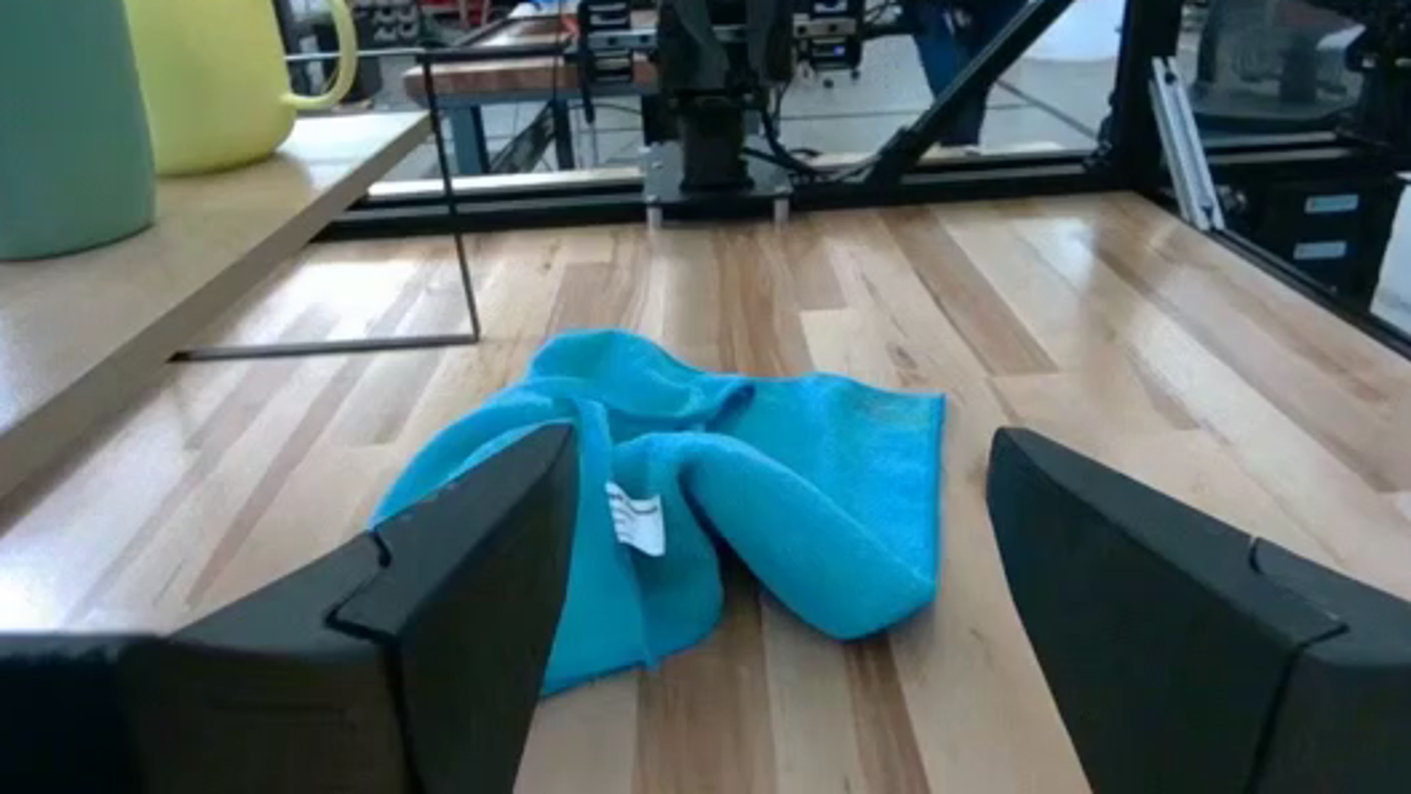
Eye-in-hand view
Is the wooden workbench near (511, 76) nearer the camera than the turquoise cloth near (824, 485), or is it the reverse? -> The turquoise cloth.
